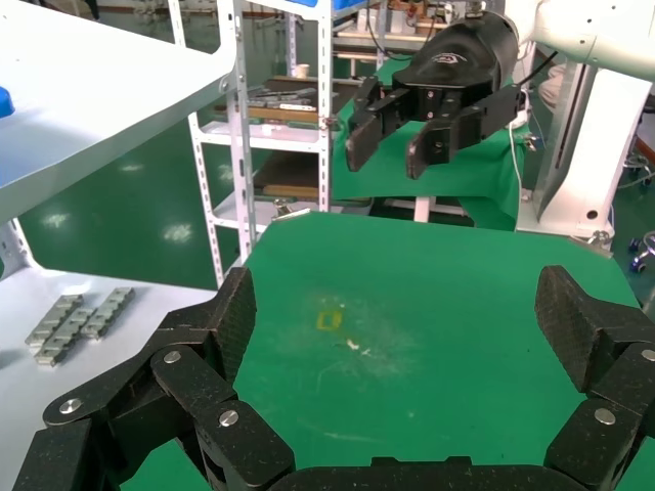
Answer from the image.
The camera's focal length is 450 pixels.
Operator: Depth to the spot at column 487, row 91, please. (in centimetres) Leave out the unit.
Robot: 33.2
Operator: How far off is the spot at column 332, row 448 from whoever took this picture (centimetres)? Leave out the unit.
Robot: 43.5
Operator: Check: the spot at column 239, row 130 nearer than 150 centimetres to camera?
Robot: yes
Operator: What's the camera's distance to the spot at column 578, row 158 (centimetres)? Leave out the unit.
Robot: 173.1
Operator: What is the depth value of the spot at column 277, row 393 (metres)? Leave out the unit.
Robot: 0.488
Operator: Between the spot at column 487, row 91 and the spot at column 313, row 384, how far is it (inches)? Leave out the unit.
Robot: 13.7
